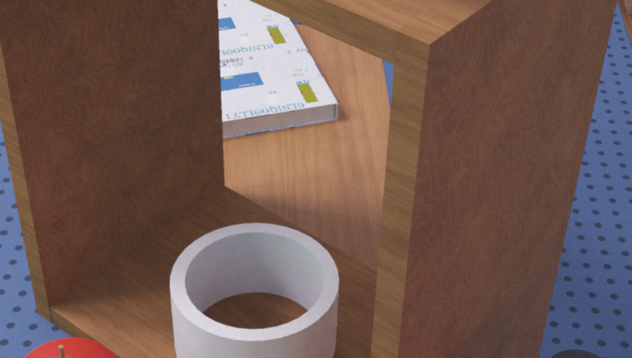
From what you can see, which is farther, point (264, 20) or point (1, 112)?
point (264, 20)

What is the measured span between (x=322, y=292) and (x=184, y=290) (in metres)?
0.07

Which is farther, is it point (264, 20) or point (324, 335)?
point (264, 20)

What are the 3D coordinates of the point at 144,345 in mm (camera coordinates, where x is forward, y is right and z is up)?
(623, -98, -95)

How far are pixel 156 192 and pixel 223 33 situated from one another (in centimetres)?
24.1

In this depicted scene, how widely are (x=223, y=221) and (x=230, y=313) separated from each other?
3.25 inches

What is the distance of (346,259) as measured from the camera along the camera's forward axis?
682 mm

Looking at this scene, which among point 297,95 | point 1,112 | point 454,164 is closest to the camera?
point 454,164

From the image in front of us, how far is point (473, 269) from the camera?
1.557ft

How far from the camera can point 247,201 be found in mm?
724

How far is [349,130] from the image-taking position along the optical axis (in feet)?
2.66

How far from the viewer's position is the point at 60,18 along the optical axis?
0.56 metres

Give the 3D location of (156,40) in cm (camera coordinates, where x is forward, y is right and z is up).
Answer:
(62.1, -9.1, 7.8)

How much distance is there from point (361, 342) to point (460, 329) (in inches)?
5.62

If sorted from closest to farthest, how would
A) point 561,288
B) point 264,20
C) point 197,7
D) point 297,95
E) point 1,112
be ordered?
point 1,112 → point 197,7 → point 561,288 → point 297,95 → point 264,20

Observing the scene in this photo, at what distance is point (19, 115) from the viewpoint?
22.07 inches

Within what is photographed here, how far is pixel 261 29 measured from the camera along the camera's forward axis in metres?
0.89

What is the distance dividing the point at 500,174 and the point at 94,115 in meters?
0.25

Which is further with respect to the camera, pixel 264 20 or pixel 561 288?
pixel 264 20

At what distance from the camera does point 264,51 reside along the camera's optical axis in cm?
86.5

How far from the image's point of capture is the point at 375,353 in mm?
455

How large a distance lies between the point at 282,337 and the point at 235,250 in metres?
0.09

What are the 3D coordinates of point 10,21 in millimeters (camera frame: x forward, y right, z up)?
(530, -148, 76)
